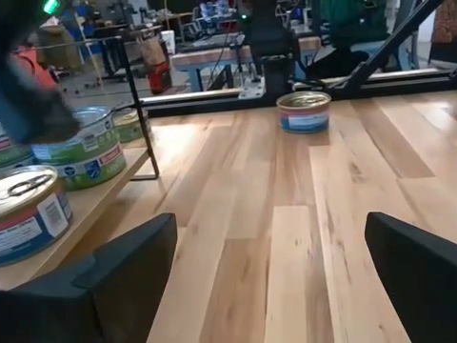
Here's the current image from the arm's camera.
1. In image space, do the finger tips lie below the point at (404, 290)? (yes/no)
No.
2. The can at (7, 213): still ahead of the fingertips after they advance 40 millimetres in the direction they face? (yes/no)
Yes.
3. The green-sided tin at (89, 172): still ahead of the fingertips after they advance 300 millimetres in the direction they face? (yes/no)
No.
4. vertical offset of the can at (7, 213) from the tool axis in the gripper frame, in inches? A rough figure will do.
Down 2 inches.
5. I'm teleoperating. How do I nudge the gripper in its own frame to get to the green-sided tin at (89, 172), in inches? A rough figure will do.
Left 7 inches, down 2 inches, forward 8 inches.
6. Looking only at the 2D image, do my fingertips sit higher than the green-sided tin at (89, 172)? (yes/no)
No.
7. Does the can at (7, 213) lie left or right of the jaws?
Left.
